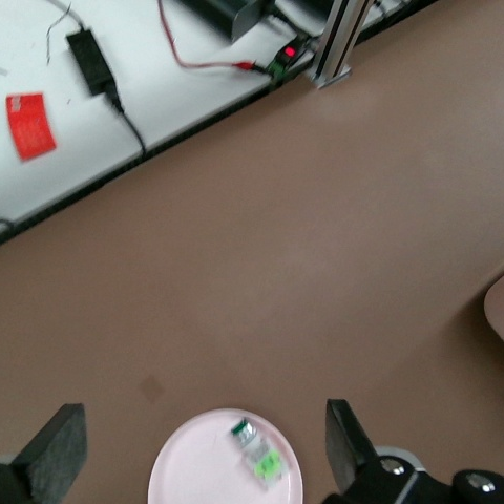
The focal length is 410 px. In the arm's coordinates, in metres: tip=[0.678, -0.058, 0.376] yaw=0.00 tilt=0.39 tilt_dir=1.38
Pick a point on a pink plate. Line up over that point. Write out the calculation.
Pink plate: pixel (201, 473)
Spot straight below the gripper: (206, 390)
Offset right in the picture ≈ -0.007 m
Offset up in the picture ≈ -0.097 m
Picture right, in the arm's axes = (cos(yaw), sin(yaw)) = (cos(0.00), sin(0.00)) = (1.000, 0.000)
Picture up, in the arm's axes = (-sin(yaw), cos(yaw)) = (0.000, 1.000)
Move = offset right × picture right + offset up × picture up = -0.007 × (1.000, 0.000) + (-0.097) × (0.000, 1.000) = (-0.007, -0.097) m
New position = tip + move = (0.678, -0.058) + (-0.007, -0.097) = (0.671, -0.155) m
Length of the move = √((-0.007)² + (-0.097)²) = 0.097 m
Lined up already (within 0.02 m)? 0.097 ≥ 0.02, so no
